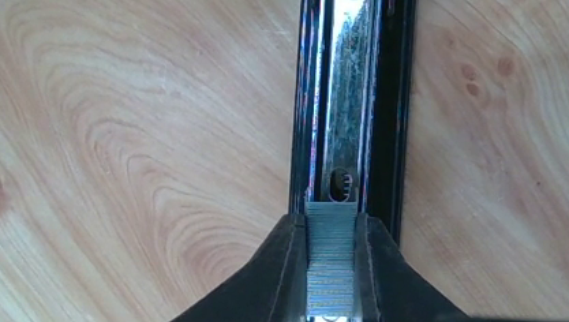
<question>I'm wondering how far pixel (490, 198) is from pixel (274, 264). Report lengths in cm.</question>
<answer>9.8 centimeters</answer>
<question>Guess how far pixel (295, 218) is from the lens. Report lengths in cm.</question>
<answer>14.1 centimeters</answer>
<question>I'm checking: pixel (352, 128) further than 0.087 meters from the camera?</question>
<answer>Yes</answer>
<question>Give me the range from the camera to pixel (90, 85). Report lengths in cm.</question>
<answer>19.6 centimeters</answer>
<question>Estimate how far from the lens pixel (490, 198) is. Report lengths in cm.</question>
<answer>17.9 centimeters</answer>
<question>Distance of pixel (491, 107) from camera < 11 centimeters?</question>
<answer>No</answer>
